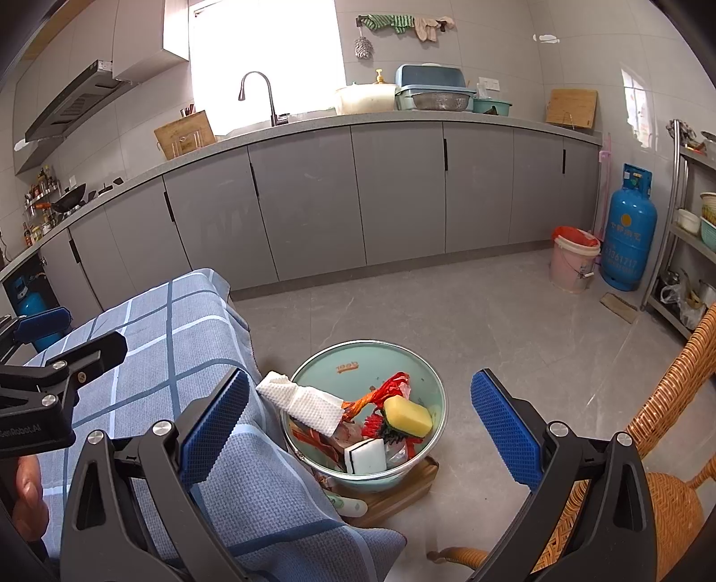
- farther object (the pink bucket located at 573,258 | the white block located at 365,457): the pink bucket
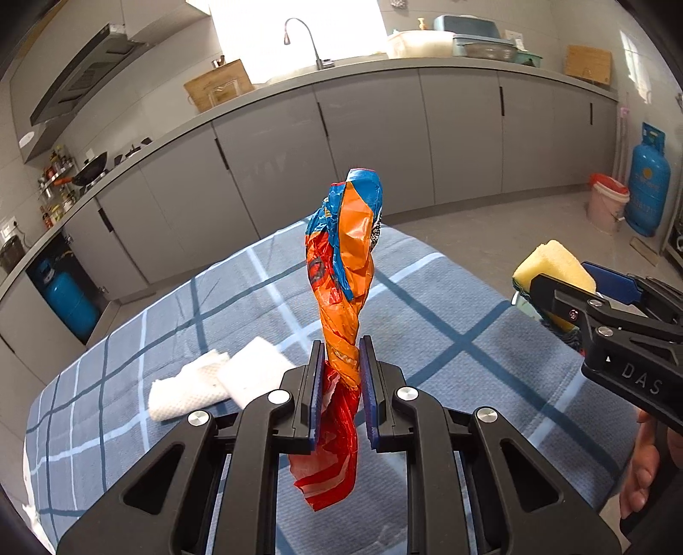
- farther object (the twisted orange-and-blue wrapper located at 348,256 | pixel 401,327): pixel 401,327
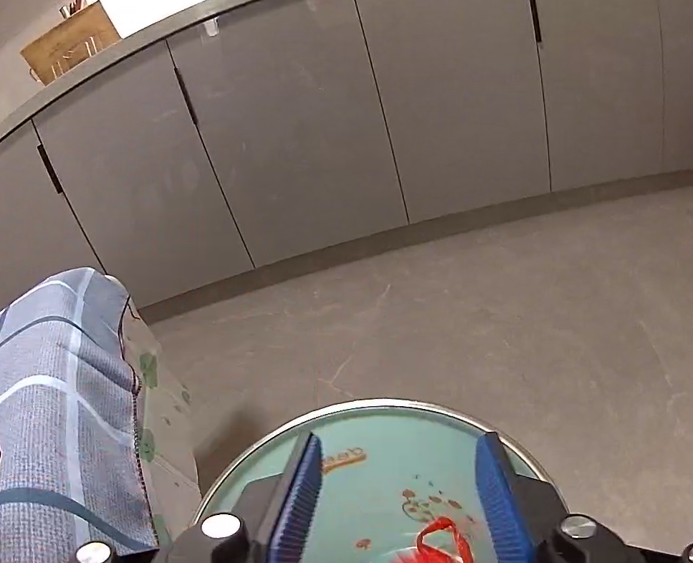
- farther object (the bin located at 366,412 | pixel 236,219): pixel 236,219
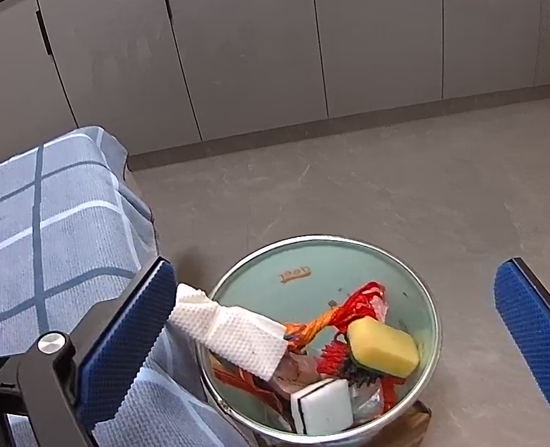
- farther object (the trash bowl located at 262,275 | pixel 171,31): pixel 171,31
